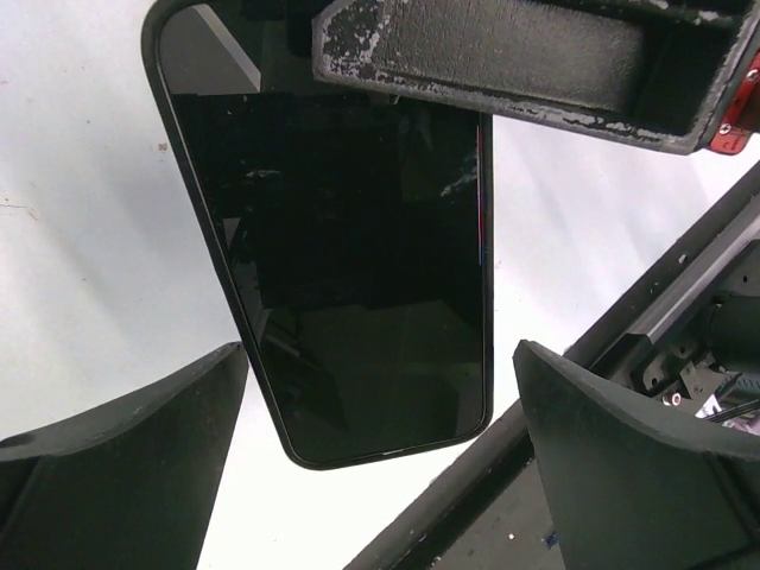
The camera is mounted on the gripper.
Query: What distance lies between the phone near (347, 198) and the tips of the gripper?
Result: 51 millimeters
